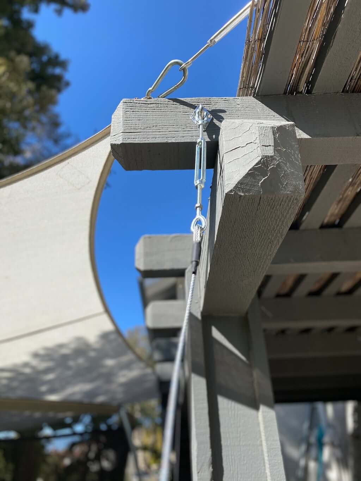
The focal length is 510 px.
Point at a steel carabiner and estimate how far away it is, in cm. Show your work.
Pixel: (162, 76)
Endpoints: (145, 98), (184, 62)
Span in pixels = √((184 - 145)² + (98 - 62)²) = 53 px
Physical span ≈ 9.1 cm
Distance from the camera = focal length · physical span / span in pixels = 510 · 9.1 / 53 = 87.6 cm
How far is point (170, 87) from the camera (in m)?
0.897
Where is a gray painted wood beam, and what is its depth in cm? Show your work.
Pixel: (248, 211)
Endpoints: (222, 313), (269, 123)
Span in pixels = √((269 - 222)² + (313 - 123)²) = 196 px
Physical span ≈ 30.4 cm
Distance from the camera = focal length · physical span / span in pixels = 510 · 30.4 / 196 = 79.1 cm
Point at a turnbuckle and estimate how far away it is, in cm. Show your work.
Pixel: (200, 167)
Endpoints: (195, 239), (201, 104)
Span in pixels = √((201 - 195)² + (239 - 104)²) = 135 px
Physical span ≈ 21.8 cm
Distance from the camera = focal length · physical span / span in pixels = 510 · 21.8 / 135 = 82.4 cm
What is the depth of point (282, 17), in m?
0.757
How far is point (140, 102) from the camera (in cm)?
86.1
